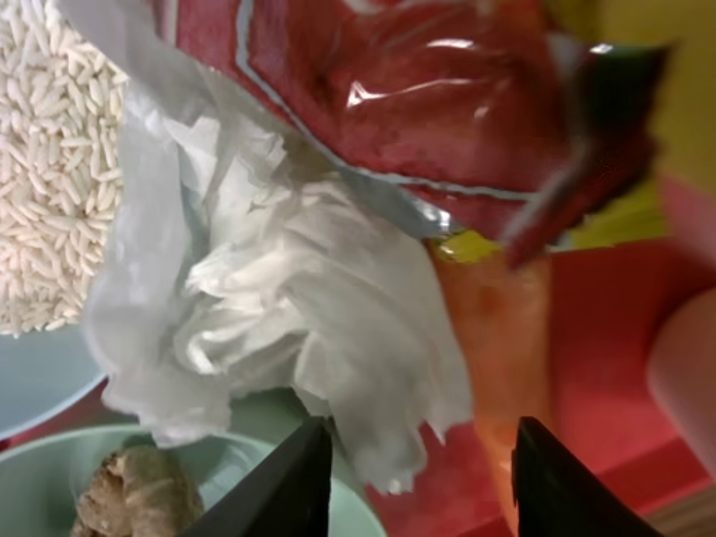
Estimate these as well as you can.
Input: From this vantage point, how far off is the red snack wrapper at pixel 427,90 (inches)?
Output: 2.4 inches.
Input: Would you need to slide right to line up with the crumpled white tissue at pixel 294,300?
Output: No.
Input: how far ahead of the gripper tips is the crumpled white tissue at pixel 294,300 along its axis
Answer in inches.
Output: 0.7 inches.
